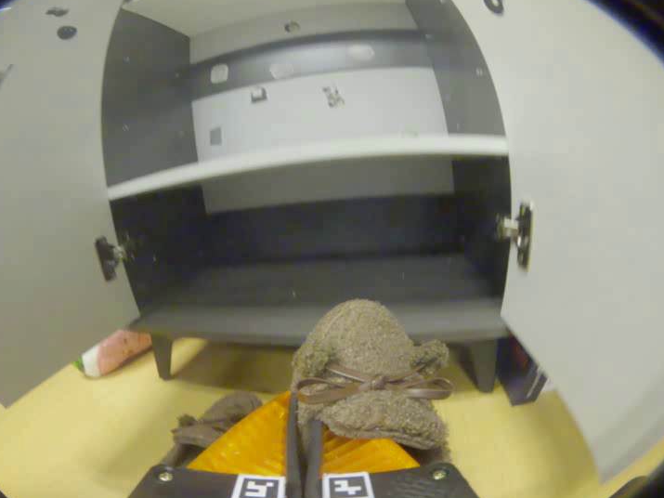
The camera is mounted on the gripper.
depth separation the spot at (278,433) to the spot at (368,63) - 37.0 centimetres
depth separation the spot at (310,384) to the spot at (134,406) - 17.2 centimetres
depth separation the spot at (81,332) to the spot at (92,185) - 3.7 centimetres
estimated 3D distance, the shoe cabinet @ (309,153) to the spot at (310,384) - 22.4 centimetres
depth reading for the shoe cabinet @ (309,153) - 26.6 centimetres
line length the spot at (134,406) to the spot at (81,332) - 15.9 centimetres
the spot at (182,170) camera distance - 28.4 centimetres
